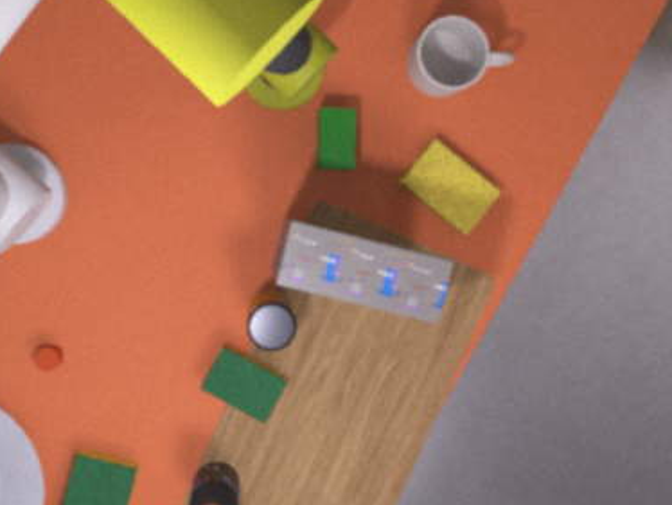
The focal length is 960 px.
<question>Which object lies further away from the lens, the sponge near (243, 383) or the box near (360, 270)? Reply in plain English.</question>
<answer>As for the sponge near (243, 383) and the box near (360, 270), the farther away is the sponge.</answer>
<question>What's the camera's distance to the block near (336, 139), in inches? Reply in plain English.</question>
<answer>The distance from the camera to the block near (336, 139) comes out to 43.1 in.</answer>
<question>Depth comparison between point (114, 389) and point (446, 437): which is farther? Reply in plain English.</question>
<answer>Depth comparison of point (114, 389) and point (446, 437): the farther is point (446, 437).</answer>
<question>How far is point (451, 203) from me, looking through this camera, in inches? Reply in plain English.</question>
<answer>The camera sees point (451, 203) at a depth of 44.5 in.</answer>
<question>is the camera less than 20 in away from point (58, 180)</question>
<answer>No</answer>
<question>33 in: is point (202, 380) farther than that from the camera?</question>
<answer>Yes</answer>
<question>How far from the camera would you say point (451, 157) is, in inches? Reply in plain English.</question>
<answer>In this image, the depth of point (451, 157) is roughly 44.4 in.</answer>
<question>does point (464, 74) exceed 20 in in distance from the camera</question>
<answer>Yes</answer>
